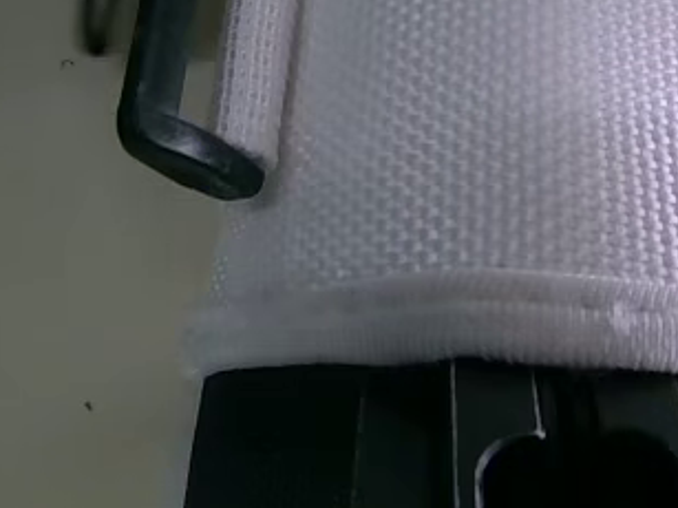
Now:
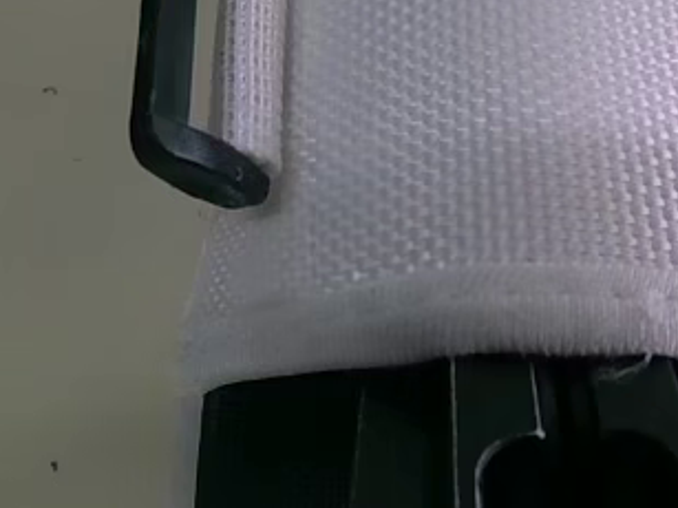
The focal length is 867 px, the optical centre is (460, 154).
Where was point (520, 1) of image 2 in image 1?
moved
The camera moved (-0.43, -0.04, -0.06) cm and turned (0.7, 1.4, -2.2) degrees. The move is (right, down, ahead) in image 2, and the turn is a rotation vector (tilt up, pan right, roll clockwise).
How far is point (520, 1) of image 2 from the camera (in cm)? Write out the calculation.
In image 1: it moved, so can't triangulate
Depth by eye ~ 7.4 cm
